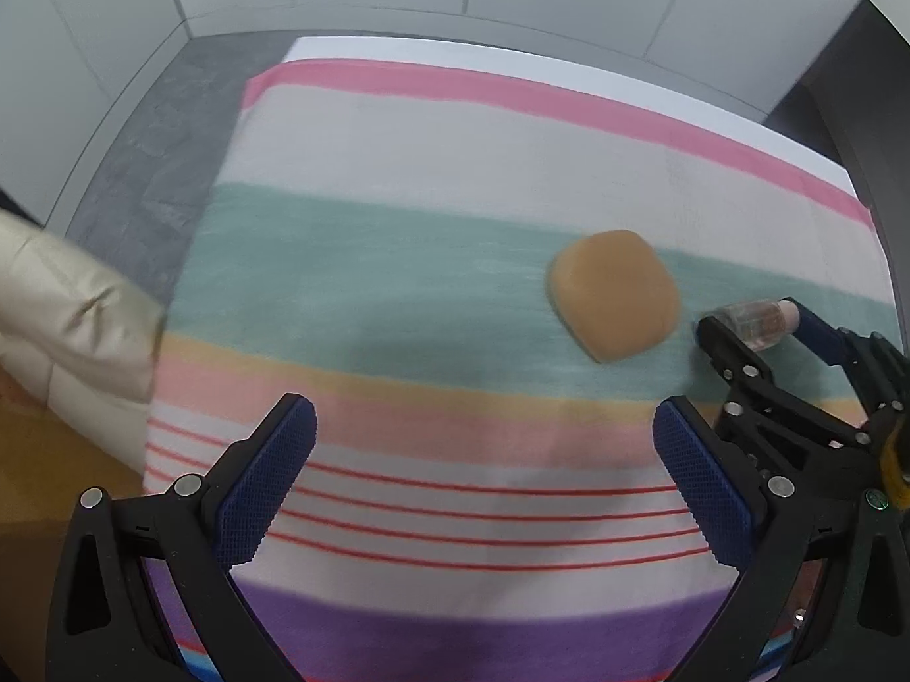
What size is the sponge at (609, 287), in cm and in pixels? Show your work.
Real span ≈ 6.3 cm
Edges: (579, 239), (648, 349)
Span in pixels = √((648 − 579)² + (349 − 239)²) = 130 px
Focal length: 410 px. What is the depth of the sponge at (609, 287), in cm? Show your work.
Depth = focal length × real span / span in pixels = 410 × 6.3 / 130 = 19.9 cm
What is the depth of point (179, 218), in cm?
65.4
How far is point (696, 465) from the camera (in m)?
0.08
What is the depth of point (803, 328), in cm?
17.3
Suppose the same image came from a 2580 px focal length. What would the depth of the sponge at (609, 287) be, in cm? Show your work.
Depth = focal length × real span / span in pixels = 2580 × 6.3 / 130 = 125.0 cm
